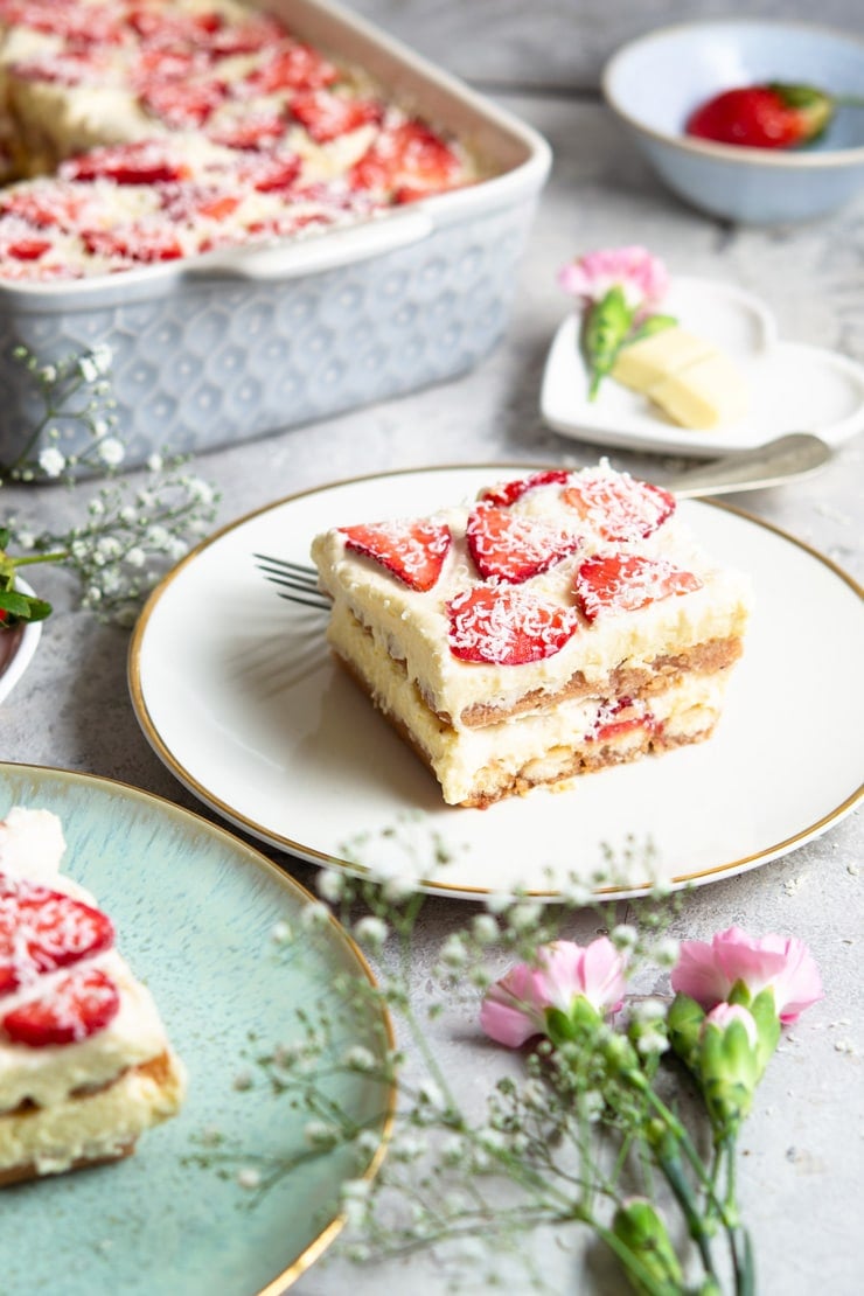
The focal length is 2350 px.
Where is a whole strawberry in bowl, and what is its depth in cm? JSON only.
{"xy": [764, 116], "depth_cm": 82.9}
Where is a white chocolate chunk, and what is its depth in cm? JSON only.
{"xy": [703, 392], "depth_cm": 67.4}
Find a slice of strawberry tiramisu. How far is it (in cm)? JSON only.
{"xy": [534, 628], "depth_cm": 52.6}
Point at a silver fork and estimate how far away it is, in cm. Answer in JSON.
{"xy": [684, 486], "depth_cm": 63.2}
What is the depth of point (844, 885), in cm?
54.0
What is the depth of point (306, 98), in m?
0.75
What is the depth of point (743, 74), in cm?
87.3
